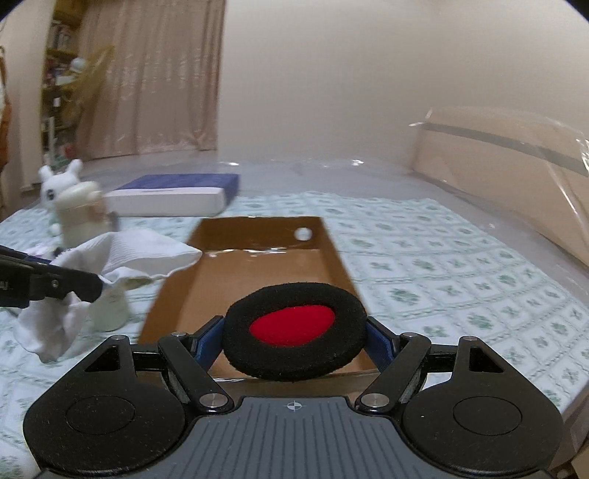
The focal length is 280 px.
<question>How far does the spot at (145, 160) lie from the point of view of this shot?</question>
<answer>62.5 in</answer>
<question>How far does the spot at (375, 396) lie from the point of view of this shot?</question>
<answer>2.5 in</answer>
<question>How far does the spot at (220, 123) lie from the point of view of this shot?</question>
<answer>52.4 in</answer>
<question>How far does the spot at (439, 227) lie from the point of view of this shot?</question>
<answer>27.9 in</answer>
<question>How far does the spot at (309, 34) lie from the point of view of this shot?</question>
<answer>45.9 in</answer>
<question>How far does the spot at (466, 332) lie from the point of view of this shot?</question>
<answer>12.8 in</answer>
